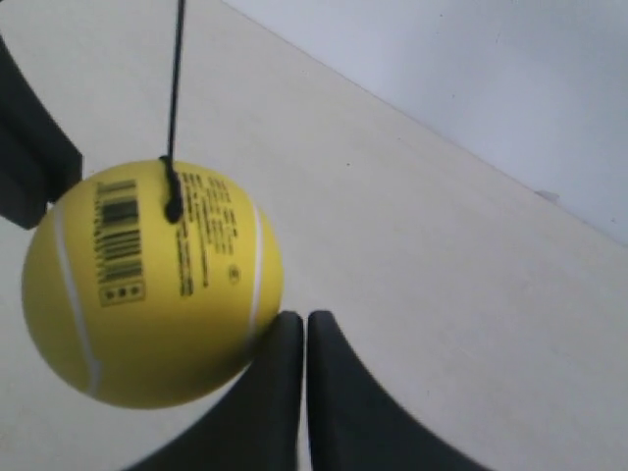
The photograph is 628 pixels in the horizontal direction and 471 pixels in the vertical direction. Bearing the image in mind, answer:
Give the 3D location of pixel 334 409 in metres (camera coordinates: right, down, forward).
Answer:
(0.003, 0.030, 0.074)

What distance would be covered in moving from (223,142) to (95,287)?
0.347 metres

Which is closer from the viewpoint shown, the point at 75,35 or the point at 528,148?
the point at 528,148

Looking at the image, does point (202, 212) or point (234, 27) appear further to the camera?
point (234, 27)

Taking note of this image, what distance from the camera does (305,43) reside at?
2.072 feet

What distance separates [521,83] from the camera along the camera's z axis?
440 millimetres

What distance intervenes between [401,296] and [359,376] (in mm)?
243

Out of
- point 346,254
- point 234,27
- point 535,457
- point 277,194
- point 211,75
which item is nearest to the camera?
point 535,457

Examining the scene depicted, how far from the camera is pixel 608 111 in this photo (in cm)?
39.6

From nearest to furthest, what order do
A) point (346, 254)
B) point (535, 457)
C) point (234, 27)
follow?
1. point (535, 457)
2. point (346, 254)
3. point (234, 27)

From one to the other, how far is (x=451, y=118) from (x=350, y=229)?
8.38 inches

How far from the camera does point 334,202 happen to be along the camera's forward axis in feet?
1.281

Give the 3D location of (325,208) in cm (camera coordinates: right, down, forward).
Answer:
(1.0, -0.5, 38.3)

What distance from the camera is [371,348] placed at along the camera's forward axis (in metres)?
0.284

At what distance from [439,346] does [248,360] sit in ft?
0.703

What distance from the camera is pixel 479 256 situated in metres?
0.371

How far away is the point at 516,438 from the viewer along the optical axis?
0.256 meters

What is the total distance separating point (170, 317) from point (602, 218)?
1.434 ft

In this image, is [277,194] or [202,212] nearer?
[202,212]

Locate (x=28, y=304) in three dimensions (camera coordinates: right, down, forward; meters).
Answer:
(-0.056, 0.018, 0.097)

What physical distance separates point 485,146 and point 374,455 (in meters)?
0.469

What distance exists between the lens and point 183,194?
10.6 cm

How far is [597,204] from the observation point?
0.428m
